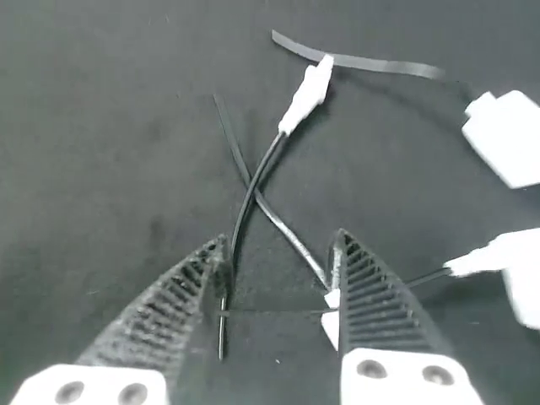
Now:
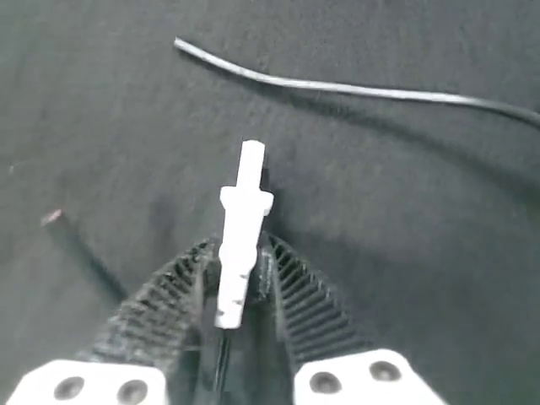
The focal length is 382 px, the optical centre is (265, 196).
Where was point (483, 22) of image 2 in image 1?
[434, 42]
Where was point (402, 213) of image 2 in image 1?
[383, 128]
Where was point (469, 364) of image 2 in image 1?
[412, 206]
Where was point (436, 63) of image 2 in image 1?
[408, 59]
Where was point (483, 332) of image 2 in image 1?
[421, 191]
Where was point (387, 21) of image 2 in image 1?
[385, 36]
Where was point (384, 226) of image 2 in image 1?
[373, 133]
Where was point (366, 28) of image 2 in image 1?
[373, 37]
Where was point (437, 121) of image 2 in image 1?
[406, 86]
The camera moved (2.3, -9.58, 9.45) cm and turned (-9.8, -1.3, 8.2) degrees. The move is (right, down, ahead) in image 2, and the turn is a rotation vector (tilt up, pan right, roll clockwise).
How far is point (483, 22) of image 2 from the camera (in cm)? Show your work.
Match in image 1: (434, 42)
Lens distortion: small
With the camera's turn undone = (434, 42) rotated by (9.8, 1.3, -8.2) degrees = (430, -69)
Disparity in y = -69 - 22 = -91 px
Pixels from centre = -69 - 196 = -265 px
Depth = (focal length * move down - pixels from centre * move ahead) / disparity = (382 * (-9.58) - (-265) * 9.45) / (-91) = (-3659.56 - (-2504.25)) / (-91) = -1155.31 / (-91) = 12.7 cm
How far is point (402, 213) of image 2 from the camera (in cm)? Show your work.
Match in image 1: (383, 128)
Lens distortion: small
With the camera's turn undone = (383, 128) rotated by (9.8, 1.3, -8.2) degrees = (382, 39)
Disparity in y = 39 - 213 = -174 px
Pixels from centre = 39 - 196 = -157 px
Depth = (focal length * move down - pixels from centre * move ahead) / disparity = (382 * (-9.58) - (-157) * 9.45) / (-174) = (-3659.56 - (-1483.65)) / (-174) = -2175.91 / (-174) = 12.5 cm
